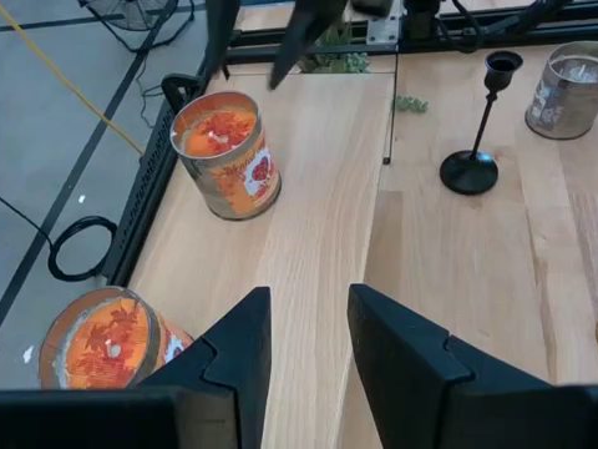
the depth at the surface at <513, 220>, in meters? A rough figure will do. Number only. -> 0.50
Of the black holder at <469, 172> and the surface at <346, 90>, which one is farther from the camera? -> black holder at <469, 172>
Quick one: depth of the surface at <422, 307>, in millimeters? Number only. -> 459
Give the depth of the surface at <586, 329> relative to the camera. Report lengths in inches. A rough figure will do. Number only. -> 17
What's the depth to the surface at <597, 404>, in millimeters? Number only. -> 36
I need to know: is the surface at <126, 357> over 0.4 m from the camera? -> no
